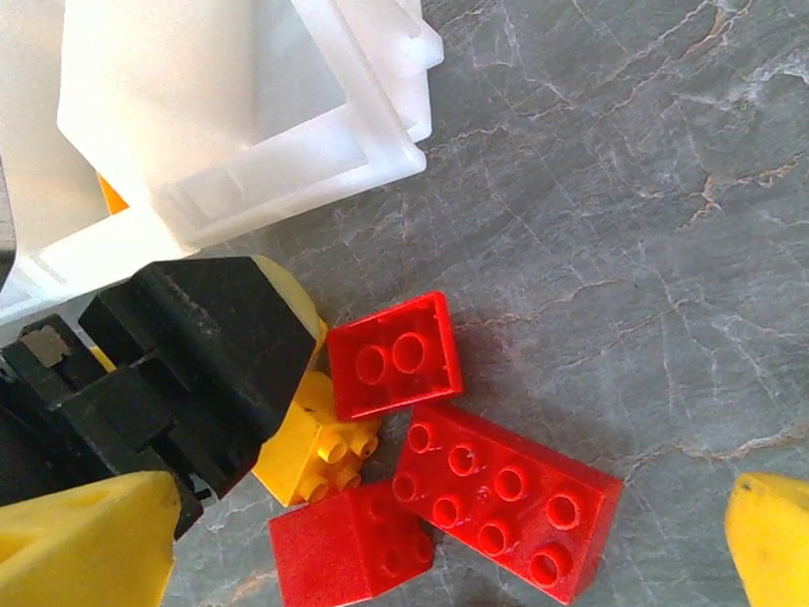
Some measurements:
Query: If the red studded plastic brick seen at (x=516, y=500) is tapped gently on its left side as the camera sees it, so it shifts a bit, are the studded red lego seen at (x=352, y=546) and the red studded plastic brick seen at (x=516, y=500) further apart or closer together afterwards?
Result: further apart
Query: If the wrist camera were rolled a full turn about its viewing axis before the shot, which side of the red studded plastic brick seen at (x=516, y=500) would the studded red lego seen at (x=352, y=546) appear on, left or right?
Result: left
